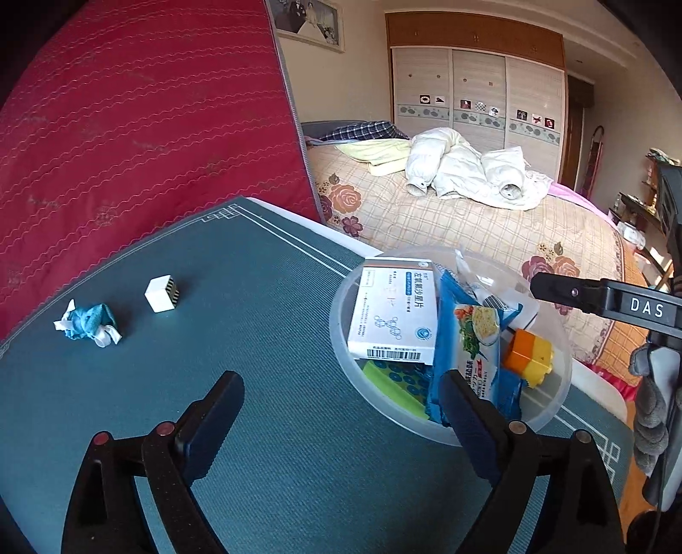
(1) Depth order question: does the teal mat located at 256,341 come after the floral quilt located at 469,221 going away from the camera?
Solution: No
(2) Range to the white medicine box located at 394,315? Reply in plain English.
Solution: Roughly 19.2 centimeters.
(3) Which one is closer up, point 204,239 or the blue snack packet located at 473,341? Reply in plain English.
Solution: That's the blue snack packet located at 473,341.
(4) Can you tell how much farther the camera is from point 467,132 than from the small white cube located at 161,294? Reply in plain English.
Solution: That's about 233.4 centimeters.
(5) Can you tell how far the orange-and-yellow toy brick located at 529,355 is from the camera? Reply in plain English.
Solution: I'd say 17.1 centimeters.
(6) When you look at this photo, can you tell me which of the two, point 445,249 or point 525,133, is positioned farther away from the camera that took it? Reply in plain English.
Solution: Point 525,133, by depth.
(7) camera to point 479,341 distance pls
Reply in plain English.
Solution: 15.2 centimeters, roughly.
